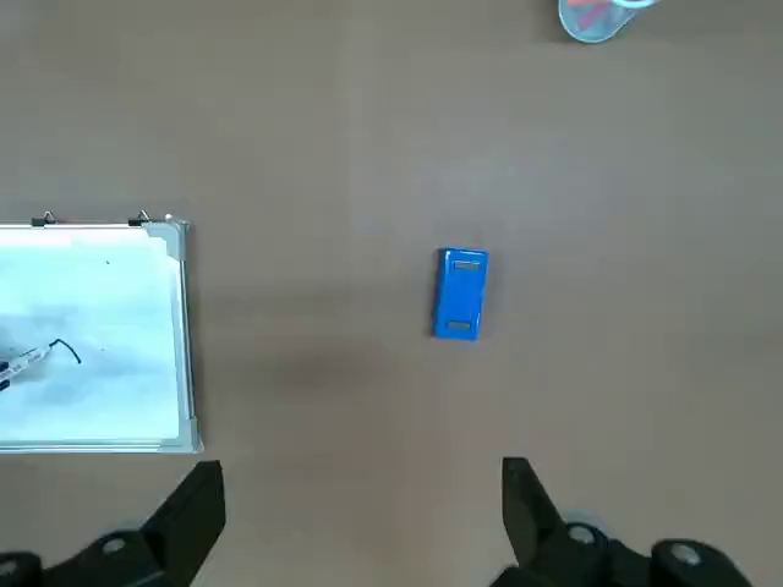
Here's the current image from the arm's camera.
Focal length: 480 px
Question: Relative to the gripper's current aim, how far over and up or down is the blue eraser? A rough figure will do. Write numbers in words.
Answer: Right three inches / up two inches

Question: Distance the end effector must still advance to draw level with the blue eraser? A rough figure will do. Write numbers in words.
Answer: Sixteen inches

